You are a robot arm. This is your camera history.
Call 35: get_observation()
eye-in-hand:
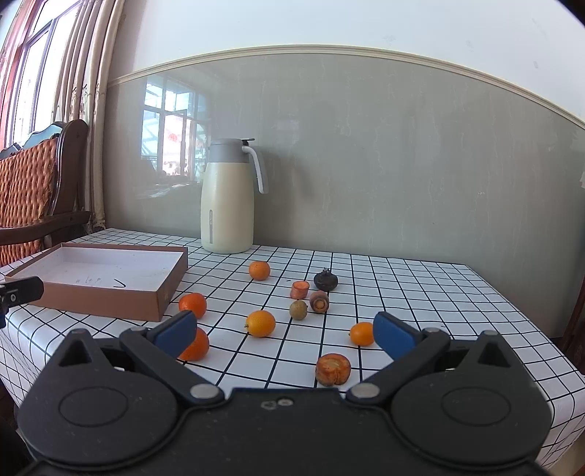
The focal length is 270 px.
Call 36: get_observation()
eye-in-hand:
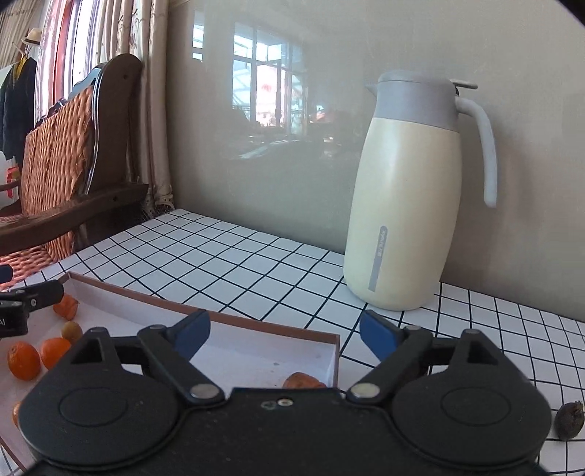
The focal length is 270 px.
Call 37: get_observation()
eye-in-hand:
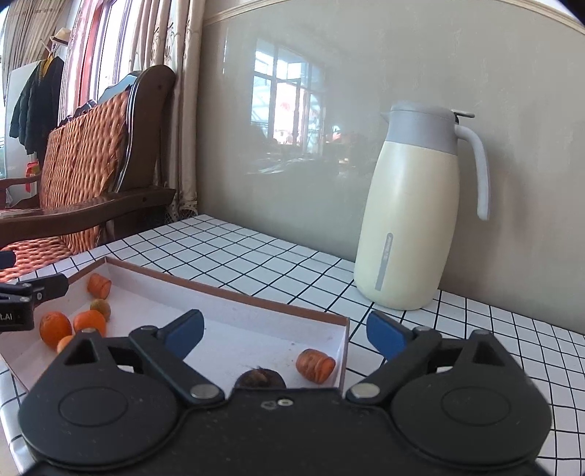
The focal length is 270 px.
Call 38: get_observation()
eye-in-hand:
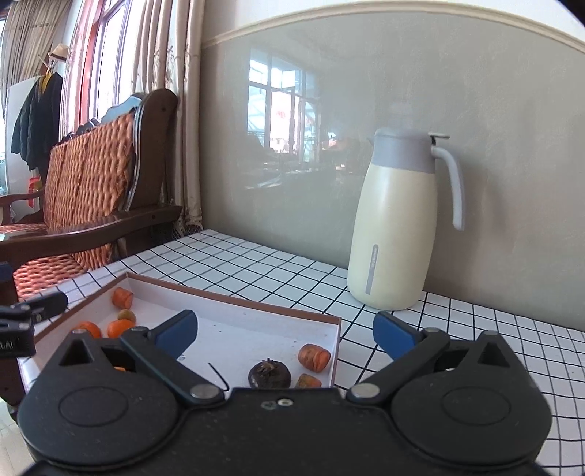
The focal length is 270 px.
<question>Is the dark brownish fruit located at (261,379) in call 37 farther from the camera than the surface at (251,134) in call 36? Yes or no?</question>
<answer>no</answer>
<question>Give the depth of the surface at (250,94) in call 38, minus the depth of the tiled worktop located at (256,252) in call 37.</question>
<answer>0.101 m</answer>
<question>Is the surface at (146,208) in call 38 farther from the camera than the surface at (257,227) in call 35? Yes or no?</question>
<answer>no</answer>
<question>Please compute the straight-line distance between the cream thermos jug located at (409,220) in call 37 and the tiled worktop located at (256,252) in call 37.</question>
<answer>about 0.278 m</answer>
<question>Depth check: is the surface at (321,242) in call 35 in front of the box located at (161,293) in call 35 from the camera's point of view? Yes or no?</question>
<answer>no</answer>
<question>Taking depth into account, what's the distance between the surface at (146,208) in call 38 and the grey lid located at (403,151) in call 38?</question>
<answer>about 0.626 m</answer>
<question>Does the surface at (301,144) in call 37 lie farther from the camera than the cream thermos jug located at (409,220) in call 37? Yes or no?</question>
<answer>yes</answer>
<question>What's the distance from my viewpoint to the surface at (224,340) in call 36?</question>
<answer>about 0.240 m</answer>
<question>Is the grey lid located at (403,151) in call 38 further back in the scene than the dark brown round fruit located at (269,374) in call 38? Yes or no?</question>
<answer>yes</answer>
